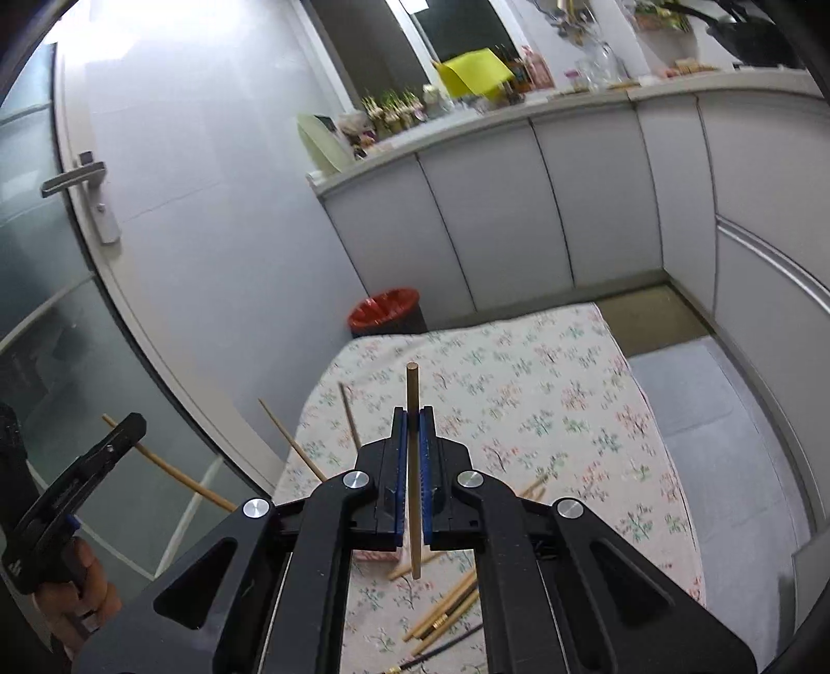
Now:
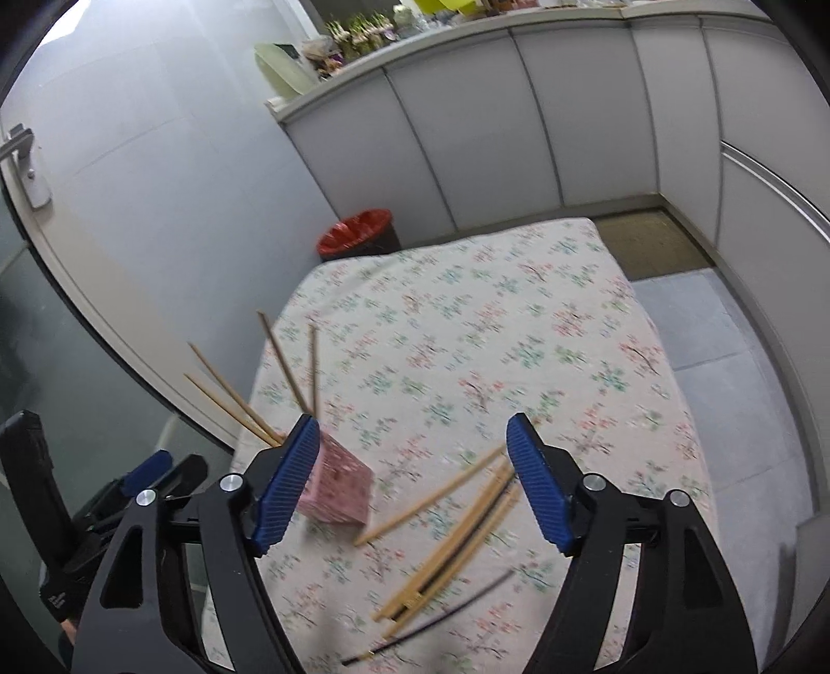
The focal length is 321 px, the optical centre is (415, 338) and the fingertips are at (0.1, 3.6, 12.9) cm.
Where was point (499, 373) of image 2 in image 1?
[516, 440]
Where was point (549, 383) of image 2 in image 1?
[557, 448]
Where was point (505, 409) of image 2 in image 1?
[520, 469]
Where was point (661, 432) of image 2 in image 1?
[649, 481]
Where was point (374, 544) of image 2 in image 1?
[406, 577]
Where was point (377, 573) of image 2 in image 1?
[408, 601]
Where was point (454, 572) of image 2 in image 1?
[476, 597]
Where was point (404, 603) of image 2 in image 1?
[432, 625]
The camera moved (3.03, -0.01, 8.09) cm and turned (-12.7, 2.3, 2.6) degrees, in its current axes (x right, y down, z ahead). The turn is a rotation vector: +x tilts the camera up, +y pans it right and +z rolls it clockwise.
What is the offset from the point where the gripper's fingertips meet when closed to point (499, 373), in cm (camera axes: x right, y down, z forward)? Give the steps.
In image 1: (516, 440)
Lens distortion: too large to triangulate
Depth ≈ 37.0 cm
Right of the camera ≈ 10.1 cm
Down from the camera ≈ 4.1 cm
Offset = (right, down, depth) - fingertips = (10.1, 4.1, 37.0) - (0.1, 3.6, 12.9) = (10.0, 0.5, 24.1) cm
Is that point where the fingertips would close? no
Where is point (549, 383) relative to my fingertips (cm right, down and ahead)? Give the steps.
In image 1: (557, 448)
Lens distortion: too large to triangulate
Depth ≈ 33.1 cm
Right of the camera ≈ 14.9 cm
Down from the camera ≈ 5.0 cm
Offset = (right, down, depth) - fingertips = (14.9, 5.0, 33.1) - (0.1, 3.6, 12.9) = (14.8, 1.4, 20.2) cm
Is that point where the fingertips would close? no
